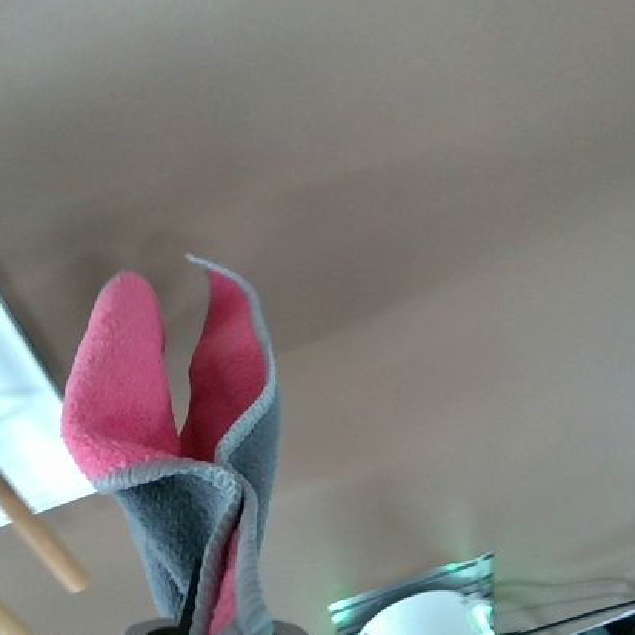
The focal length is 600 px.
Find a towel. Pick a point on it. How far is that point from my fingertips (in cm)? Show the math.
Where the fingertips would meet: pixel (224, 594), depth ≈ 16.4 cm
Towel: pixel (192, 489), depth ≈ 15.3 cm
Ahead = object depth − fingertip depth = 15.3 − 16.4 = -1.1 cm
Right of the fingertips ≈ -0.7 cm
Down from the fingertips ≈ -3.1 cm
Total distance = √(ahead² + right² + down²) = √((-1.1)² + (-0.7)² + (-3.1)²) = 3.4 cm
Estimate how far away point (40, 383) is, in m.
0.420
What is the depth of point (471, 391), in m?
0.527
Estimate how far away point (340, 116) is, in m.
0.374
